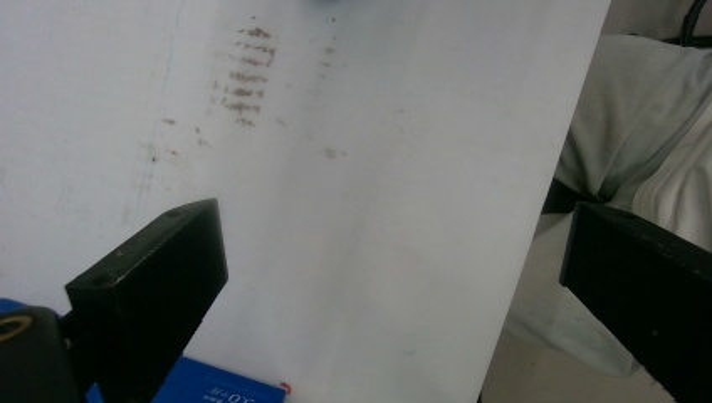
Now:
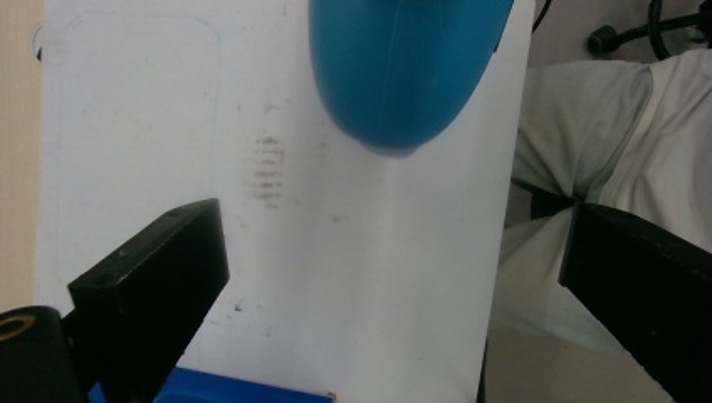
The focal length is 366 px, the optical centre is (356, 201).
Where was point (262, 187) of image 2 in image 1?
[237, 94]
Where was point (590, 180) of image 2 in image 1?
[626, 175]
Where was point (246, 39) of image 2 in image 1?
out of view
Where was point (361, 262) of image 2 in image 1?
[355, 216]
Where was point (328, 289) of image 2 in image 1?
[304, 246]
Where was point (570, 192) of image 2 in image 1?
[597, 188]
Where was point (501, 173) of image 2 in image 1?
[558, 125]
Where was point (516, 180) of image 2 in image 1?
hidden
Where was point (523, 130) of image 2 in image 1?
hidden
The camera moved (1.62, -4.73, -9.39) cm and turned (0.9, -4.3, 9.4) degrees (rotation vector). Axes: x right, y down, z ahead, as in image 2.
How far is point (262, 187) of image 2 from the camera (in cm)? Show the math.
Match in image 1: (237, 94)
Lens distortion: small
Without the rotation = (237, 94) rotated by (-0.9, 4.3, -9.4) degrees = (252, 121)
Disparity in y = 121 - 187 = -66 px
Pixels from centre = 121 - 201 = -80 px
Depth = (focal length * move down - pixels from centre * move ahead) / disparity = (366 * (-4.73) - (-80) * (-9.39)) / (-66) = (-1731.18 - 751.2) / (-66) = -2482.38 / (-66) = 37.6 cm
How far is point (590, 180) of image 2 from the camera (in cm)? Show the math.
Match in image 1: (626, 175)
Lens distortion: small
Without the rotation = (626, 175) rotated by (-0.9, 4.3, -9.4) degrees = (662, 131)
Disparity in x = 662 - 590 = 72 px
Pixels from centre = 662 - 356 = 306 px
Depth = (focal length * move right - pixels from centre * move ahead) / disparity = (366 * 1.62 - 306 * (-9.39)) / 72 = (592.92 - (-2873.34)) / 72 = 3466.26 / 72 = 48.1 cm
